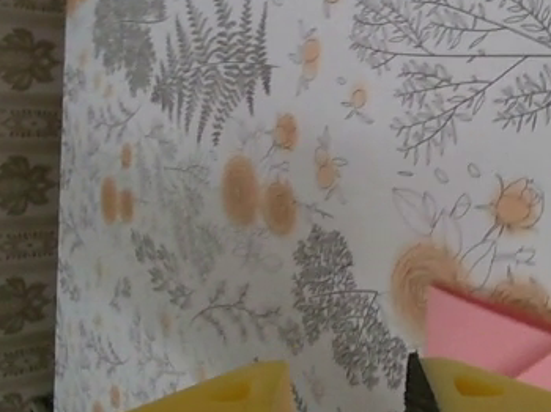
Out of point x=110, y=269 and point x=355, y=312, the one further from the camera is point x=110, y=269.
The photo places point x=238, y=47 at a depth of 34.7 cm.
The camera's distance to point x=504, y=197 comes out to 20.5 cm.
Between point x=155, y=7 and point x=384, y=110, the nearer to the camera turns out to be point x=384, y=110.
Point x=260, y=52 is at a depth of 32.8 cm.
